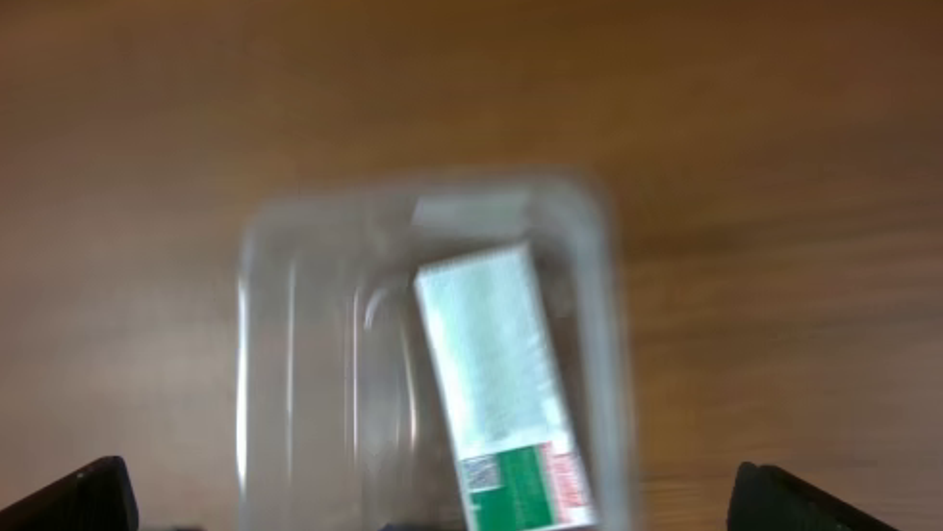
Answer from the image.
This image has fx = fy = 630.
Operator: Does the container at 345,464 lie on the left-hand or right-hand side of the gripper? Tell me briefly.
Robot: Looks like left.
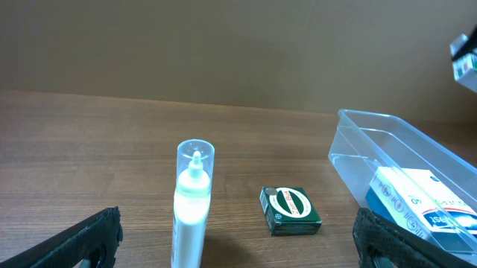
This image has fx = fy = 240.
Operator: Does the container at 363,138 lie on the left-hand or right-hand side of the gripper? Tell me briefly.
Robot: Looks like right.
